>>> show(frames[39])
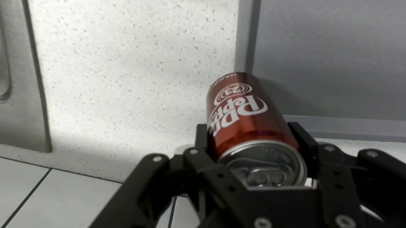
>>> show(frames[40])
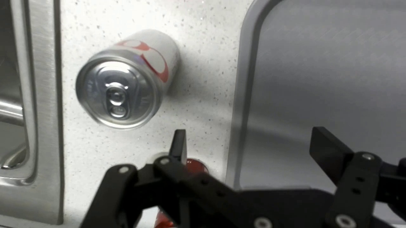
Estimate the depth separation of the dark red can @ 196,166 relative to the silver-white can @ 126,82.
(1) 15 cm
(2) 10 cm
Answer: 1
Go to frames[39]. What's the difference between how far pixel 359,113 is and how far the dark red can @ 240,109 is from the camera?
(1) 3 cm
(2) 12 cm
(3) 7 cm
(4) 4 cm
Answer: 2
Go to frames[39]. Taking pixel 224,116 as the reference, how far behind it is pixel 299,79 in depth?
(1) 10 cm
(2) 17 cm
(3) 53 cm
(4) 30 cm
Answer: 1
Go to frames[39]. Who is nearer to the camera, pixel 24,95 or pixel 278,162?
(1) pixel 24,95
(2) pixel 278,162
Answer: 2
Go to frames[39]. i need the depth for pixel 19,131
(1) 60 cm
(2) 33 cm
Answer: 2
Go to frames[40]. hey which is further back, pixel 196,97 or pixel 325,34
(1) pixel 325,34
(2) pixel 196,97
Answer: 2
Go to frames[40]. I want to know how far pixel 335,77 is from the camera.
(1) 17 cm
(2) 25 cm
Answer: 2
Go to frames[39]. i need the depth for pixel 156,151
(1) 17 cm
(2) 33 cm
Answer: 2
